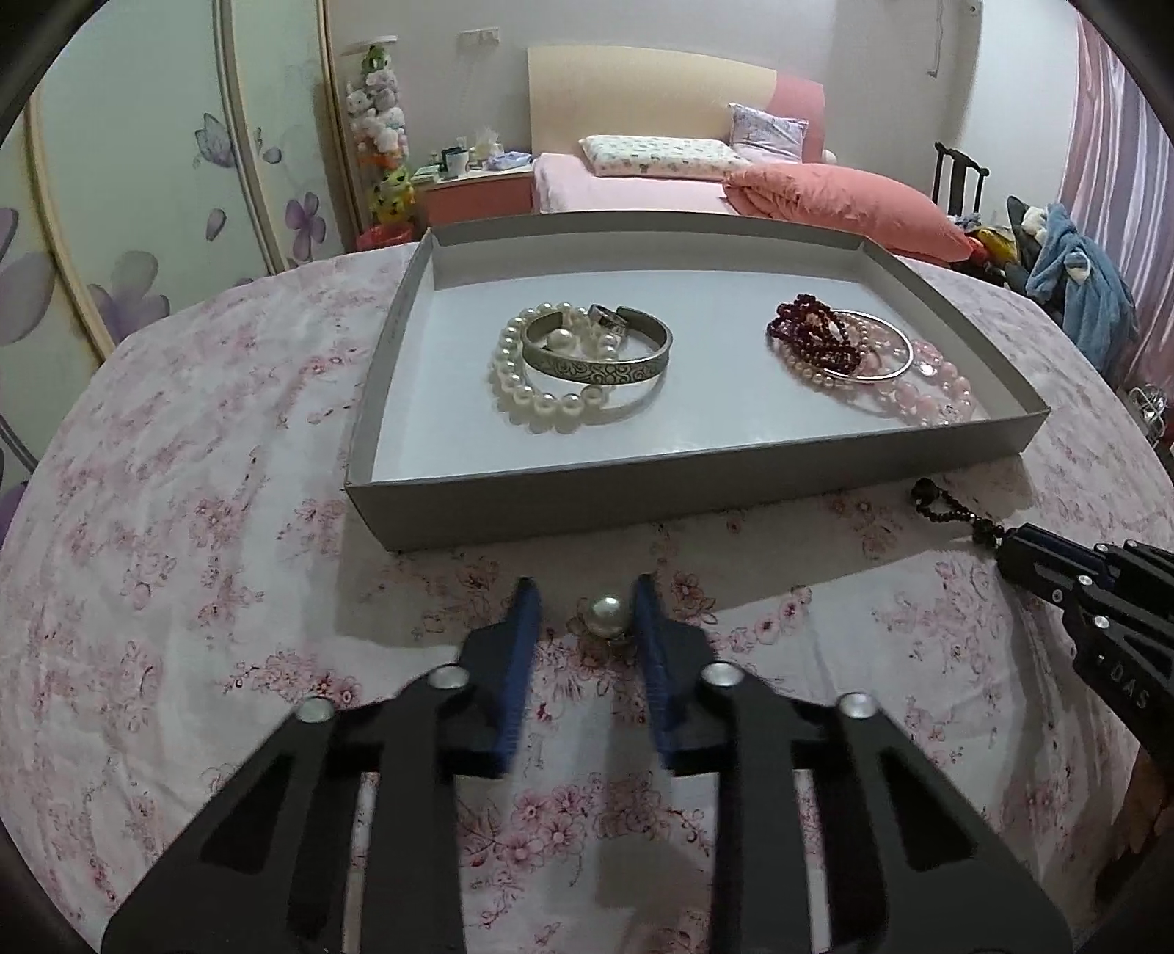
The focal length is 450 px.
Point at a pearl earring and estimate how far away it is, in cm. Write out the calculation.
Position in the image: (610, 615)
Endpoints: (606, 594), (606, 640)
Size in pixels = 640 - 594 = 46 px
True size ≈ 1.3 cm
Depth = focal length · true size / size in pixels = 450 · 1.3 / 46 = 12.7 cm
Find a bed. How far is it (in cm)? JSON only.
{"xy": [705, 190], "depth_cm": 133.6}
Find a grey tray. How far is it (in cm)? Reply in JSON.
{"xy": [588, 507], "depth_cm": 12.9}
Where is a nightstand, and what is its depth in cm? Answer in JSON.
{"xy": [470, 190], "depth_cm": 150.8}
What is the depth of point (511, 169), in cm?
151.6
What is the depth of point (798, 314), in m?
0.21
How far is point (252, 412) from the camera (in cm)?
18.3
